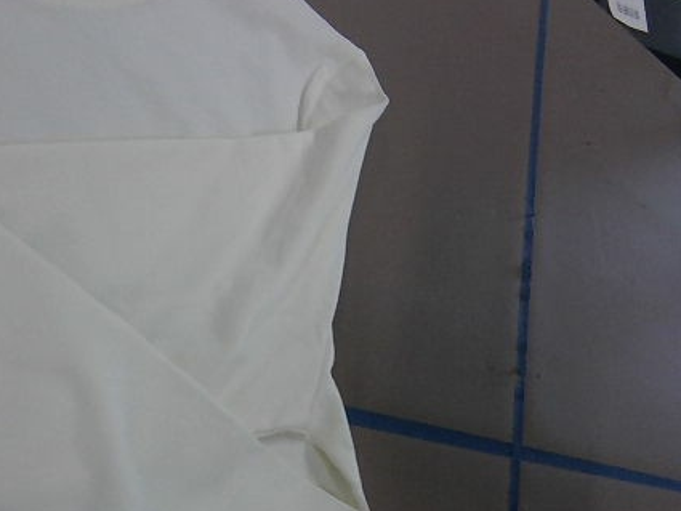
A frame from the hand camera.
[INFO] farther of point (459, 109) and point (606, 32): point (606, 32)
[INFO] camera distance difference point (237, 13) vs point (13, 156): 9 centimeters
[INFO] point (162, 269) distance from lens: 34 centimeters
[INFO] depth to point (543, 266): 52 centimeters
